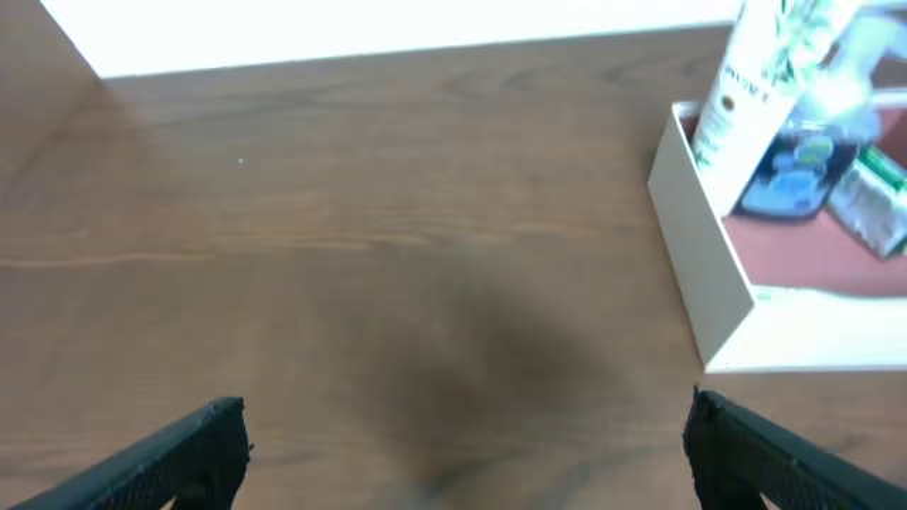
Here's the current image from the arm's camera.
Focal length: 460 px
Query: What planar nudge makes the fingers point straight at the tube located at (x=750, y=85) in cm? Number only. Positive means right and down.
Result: (+18.8, -4.2)
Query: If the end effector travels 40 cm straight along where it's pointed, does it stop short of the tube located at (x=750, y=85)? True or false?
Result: false
